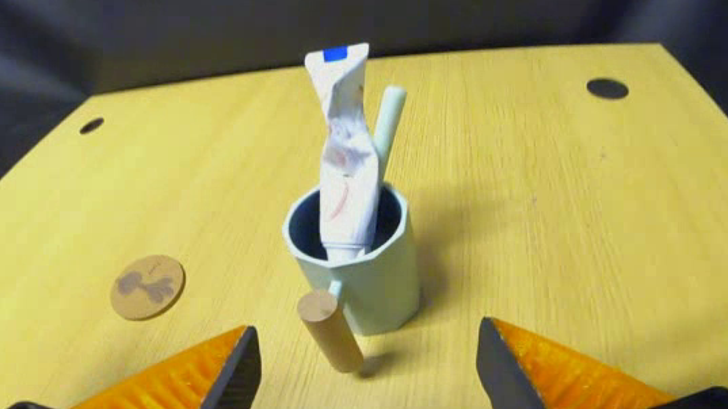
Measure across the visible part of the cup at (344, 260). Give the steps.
True size ≈ 7.0 cm
Opposite edges: (299, 266), (415, 253)
Apparent size = √((415 − 299)² + (266 − 253)²) = 117 px
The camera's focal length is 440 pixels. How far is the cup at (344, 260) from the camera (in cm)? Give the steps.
Depth = focal length × true size ÷ apparent size = 440 × 7.0 ÷ 117 = 26.3 cm
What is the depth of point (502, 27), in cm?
64.3
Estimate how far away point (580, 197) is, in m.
0.36
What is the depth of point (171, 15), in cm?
66.7
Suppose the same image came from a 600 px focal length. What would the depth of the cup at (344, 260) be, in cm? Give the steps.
Depth = focal length × true size ÷ apparent size = 600 × 7.0 ÷ 117 = 35.9 cm
